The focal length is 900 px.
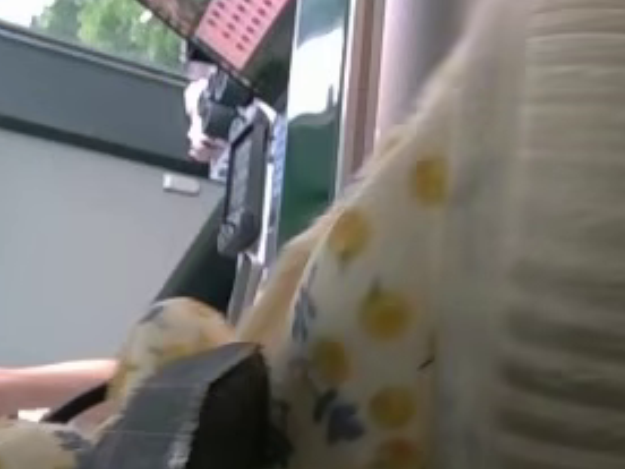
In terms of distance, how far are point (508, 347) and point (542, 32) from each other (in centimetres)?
3.3

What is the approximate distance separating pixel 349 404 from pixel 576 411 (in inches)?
1.11

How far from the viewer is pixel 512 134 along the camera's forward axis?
3.36 inches

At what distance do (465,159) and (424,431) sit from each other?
0.03 meters

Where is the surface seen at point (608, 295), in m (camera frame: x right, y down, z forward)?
(0.026, 0.005, 0.077)

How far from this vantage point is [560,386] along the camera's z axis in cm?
7.9

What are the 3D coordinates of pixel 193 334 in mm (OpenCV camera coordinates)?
(-17, 15, 134)

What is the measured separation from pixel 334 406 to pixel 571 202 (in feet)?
0.12

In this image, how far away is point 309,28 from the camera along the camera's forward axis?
0.55 metres

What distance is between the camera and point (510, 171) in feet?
0.27

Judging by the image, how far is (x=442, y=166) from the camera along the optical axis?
0.09 metres

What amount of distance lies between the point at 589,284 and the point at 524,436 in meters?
0.02

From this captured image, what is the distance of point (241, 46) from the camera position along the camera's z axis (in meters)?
1.02

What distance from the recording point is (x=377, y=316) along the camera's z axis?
0.312 feet

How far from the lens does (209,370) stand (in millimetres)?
93

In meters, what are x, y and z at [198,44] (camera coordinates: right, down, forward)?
(-0.125, -0.214, 1.067)

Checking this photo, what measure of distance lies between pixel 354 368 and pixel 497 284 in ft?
0.08

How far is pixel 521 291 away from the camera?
0.08 metres
